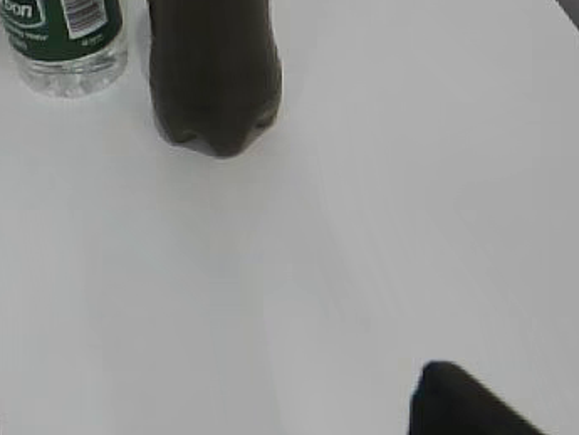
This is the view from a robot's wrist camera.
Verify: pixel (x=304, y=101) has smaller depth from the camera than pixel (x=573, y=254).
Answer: no
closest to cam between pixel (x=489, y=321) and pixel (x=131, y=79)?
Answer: pixel (x=489, y=321)
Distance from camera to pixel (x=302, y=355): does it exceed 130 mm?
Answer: yes
